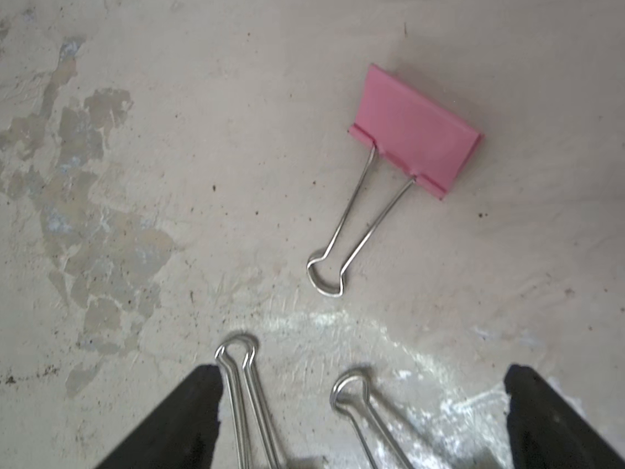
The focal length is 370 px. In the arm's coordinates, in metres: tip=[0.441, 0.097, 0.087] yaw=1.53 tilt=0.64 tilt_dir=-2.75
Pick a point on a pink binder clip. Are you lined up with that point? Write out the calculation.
Pink binder clip: pixel (408, 130)
Going straight down, the gripper lands at: (415, 322)
Offset right in the picture ≈ 0.002 m
Offset up in the picture ≈ 0.075 m
Picture right, in the arm's axes = (cos(yaw), sin(yaw)) = (cos(1.53), sin(1.53)) = (0.041, 0.999)
Picture up, in the arm's axes = (-sin(yaw), cos(yaw)) = (-0.999, 0.041)
Move = offset right * picture right + offset up * picture up = 0.002 * (0.041, 0.999) + 0.075 * (-0.999, 0.041) = (-0.075, 0.005) m
Target = tip + move = (0.441, 0.097) + (-0.075, 0.005) = (0.366, 0.102) m
Length of the move = sqrt((-0.075)^2 + 0.005^2) = 0.075 m
Lined up (within 0.02 m)? 0.075 >= 0.02, so no
